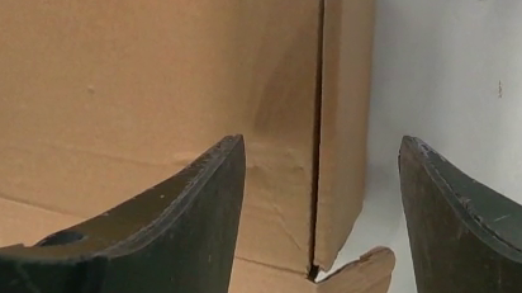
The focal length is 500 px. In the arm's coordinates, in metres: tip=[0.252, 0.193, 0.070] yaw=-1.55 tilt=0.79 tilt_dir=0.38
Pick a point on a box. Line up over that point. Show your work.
Box: pixel (79, 88)
Going straight down, the gripper lands at: (321, 136)
Offset right in the picture ~ -0.095 m
Offset up in the picture ~ 0.011 m
Picture right, in the arm's axes = (cos(yaw), sin(yaw)) = (cos(-1.55), sin(-1.55)) = (0.021, -1.000)
Picture up, in the arm's axes = (-sin(yaw), cos(yaw)) = (1.000, 0.021)
Move = offset right * picture right + offset up * picture up = -0.095 * (0.021, -1.000) + 0.011 * (1.000, 0.021) = (0.009, 0.095) m
Target = tip + move = (0.252, 0.193) + (0.009, 0.095) = (0.261, 0.288) m
Distance to move = sqrt(0.009**2 + 0.095**2) = 0.095 m
Lined up to begin with (within 0.02 m)? 0.095 >= 0.02, so no
